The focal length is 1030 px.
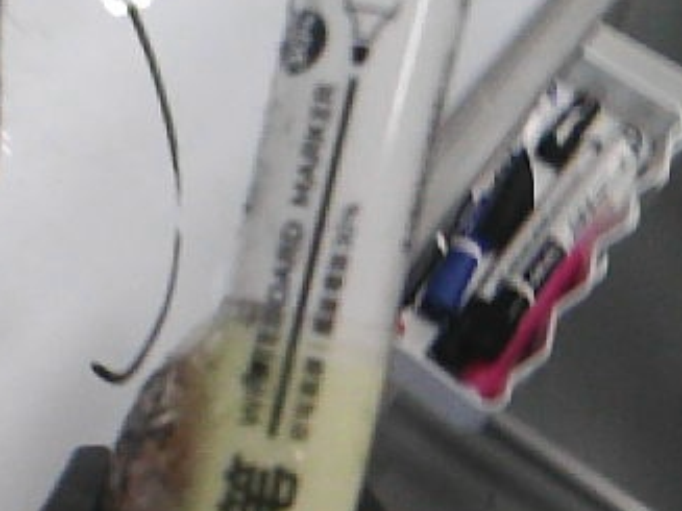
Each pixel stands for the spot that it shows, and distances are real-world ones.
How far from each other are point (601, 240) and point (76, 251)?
1.056 feet

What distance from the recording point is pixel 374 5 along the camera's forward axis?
8.9 centimetres

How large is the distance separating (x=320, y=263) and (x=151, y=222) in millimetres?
144

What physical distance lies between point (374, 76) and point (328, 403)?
0.093 ft

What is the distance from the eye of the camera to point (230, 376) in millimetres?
88

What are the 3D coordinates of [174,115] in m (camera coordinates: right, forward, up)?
(-0.038, 0.231, 0.032)

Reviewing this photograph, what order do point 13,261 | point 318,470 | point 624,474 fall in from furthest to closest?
point 624,474
point 13,261
point 318,470

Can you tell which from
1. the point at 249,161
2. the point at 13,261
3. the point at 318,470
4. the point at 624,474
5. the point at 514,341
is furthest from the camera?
the point at 624,474

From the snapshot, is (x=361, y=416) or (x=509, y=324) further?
(x=509, y=324)

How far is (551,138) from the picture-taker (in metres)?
0.515

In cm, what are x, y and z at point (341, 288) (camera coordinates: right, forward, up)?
(0.0, 8.8, -0.3)

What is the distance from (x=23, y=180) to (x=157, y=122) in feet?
0.118

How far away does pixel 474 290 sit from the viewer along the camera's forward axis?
0.457 metres

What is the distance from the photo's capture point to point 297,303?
0.088 meters

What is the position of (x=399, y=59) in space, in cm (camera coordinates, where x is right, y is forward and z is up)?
(0.5, 8.9, 1.7)

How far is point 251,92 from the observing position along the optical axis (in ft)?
0.807

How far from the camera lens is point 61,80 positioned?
21.1 cm

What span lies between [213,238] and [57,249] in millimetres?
41

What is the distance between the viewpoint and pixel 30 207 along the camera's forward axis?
206 mm

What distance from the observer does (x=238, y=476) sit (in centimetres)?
8.7

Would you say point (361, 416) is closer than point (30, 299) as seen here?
Yes
